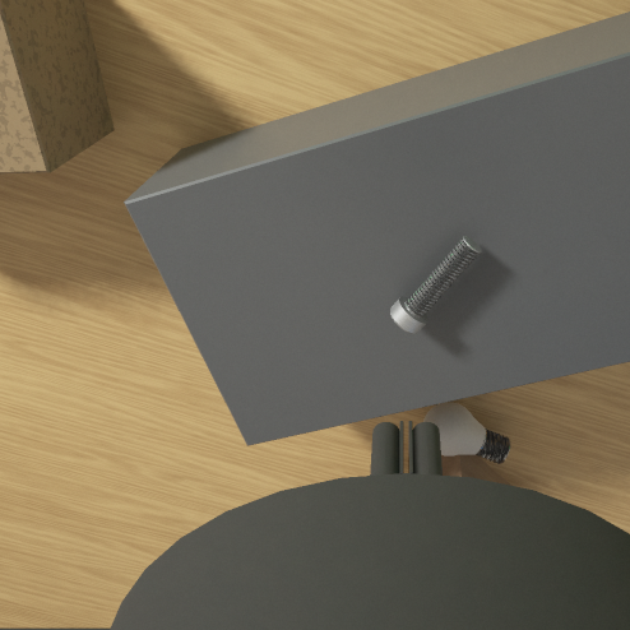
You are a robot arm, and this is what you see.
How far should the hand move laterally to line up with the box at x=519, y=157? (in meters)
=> From here, 0.035 m right.
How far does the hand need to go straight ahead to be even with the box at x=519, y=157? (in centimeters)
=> About 9.7 cm.
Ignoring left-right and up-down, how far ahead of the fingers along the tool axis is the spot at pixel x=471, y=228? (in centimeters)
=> 9.8 cm more.
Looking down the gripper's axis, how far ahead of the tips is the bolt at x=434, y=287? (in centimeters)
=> 8.9 cm forward.
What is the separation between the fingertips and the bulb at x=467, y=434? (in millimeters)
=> The fingertips are 179 mm from the bulb at x=467, y=434.
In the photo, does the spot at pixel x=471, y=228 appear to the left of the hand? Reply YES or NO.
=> NO
